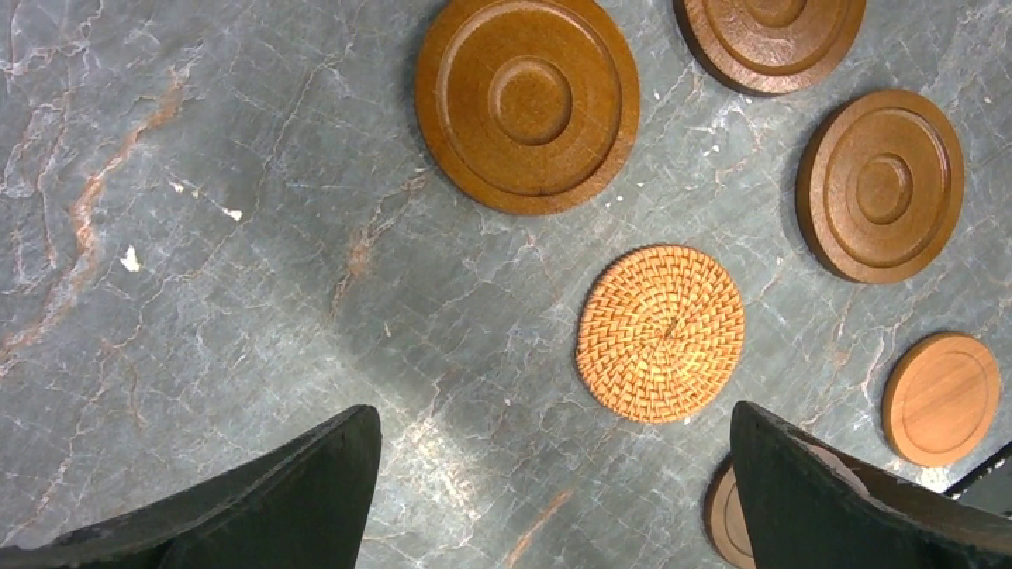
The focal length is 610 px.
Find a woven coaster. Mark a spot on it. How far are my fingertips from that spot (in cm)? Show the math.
Where the fingertips would meet: pixel (551, 415), depth ~ 14.9 cm
Woven coaster: pixel (663, 313), depth ~ 33.1 cm
Forward = object depth - fingertip depth = 33.1 - 14.9 = 18.2 cm
Right of the fingertips ~ 5.8 cm
Down from the fingertips ~ -3.3 cm
Straight-line distance = sqrt(forward**2 + right**2 + down**2) = sqrt(18.2**2 + 5.8**2 + (-3.3)**2) = 19.4 cm
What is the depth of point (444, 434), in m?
0.32
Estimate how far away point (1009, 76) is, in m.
0.37
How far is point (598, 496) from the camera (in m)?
0.35
